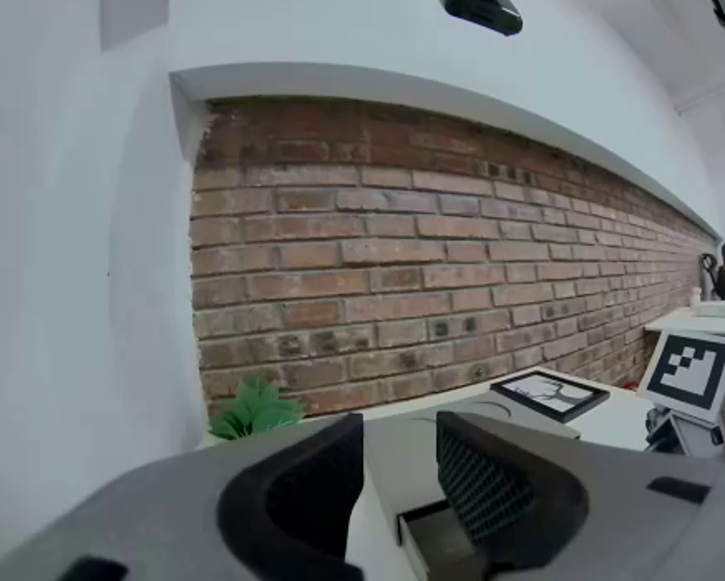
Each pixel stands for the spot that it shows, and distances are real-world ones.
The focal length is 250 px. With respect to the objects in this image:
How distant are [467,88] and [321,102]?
1.097ft

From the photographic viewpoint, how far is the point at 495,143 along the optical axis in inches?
23.76

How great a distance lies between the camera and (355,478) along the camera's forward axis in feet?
0.288

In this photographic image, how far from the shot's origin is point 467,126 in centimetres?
58.8

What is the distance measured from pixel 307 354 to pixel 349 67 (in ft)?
1.826

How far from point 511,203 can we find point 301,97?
611mm

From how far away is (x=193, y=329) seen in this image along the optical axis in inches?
17.54

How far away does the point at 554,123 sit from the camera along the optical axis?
0.482 metres

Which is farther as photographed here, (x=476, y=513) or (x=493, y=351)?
(x=493, y=351)

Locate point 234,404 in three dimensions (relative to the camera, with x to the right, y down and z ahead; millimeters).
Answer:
(-206, 178, 363)

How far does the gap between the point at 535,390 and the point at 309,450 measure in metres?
0.536

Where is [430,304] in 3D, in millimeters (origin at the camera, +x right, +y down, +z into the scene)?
(149, 31, 536)

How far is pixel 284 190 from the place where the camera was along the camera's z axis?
494mm

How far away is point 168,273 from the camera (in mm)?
385

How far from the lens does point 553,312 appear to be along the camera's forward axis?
0.606 meters

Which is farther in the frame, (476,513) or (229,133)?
(229,133)

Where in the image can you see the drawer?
[440,551]

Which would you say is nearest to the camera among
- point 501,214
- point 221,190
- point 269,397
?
point 269,397
